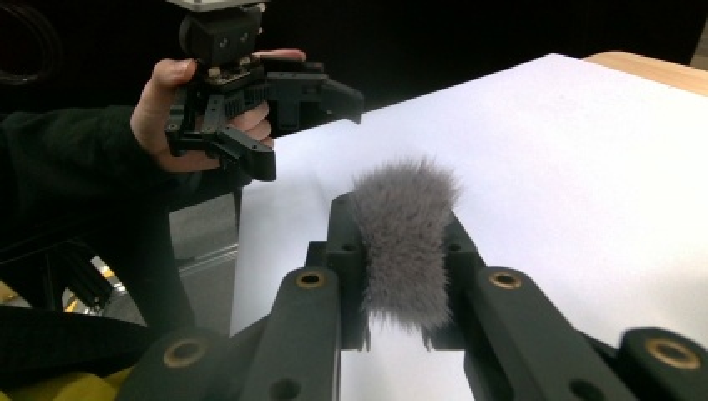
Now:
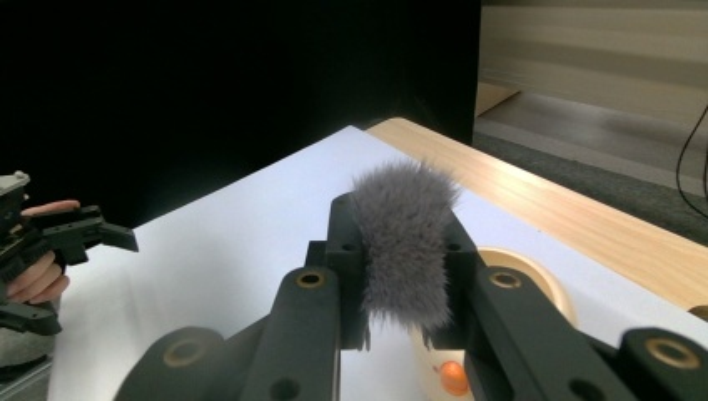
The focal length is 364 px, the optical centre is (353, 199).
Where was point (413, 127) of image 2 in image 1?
[640, 60]
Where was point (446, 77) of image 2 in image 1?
[656, 33]
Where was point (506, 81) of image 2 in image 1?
out of view
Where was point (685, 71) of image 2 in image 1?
out of view
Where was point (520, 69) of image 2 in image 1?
out of view
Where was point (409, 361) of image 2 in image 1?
out of view
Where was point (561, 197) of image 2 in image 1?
out of view
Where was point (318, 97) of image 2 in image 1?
[496, 37]
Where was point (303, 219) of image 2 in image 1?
[505, 134]
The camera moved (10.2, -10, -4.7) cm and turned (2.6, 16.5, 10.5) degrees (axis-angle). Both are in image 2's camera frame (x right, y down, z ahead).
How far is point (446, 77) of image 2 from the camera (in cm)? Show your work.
In image 1: (656, 33)
Lens distortion: small
With the camera's turn undone = (656, 33) rotated by (-2.6, -16.5, -10.5) degrees = (480, 41)
Parallax in y = 41 - 77 = -36 px
Pixels from centre = 41 - 199 = -158 px
Depth = (focal length * move down - pixels from centre * move ahead) / parallax = (364 * (-10) - (-158) * (-4.7)) / (-36) = (-3640 - 742.6) / (-36) = -4382.6 / (-36) = 121.7 cm
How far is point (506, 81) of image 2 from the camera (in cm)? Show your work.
In image 1: out of view, so can't triangulate
Estimated depth: about 155.4 cm
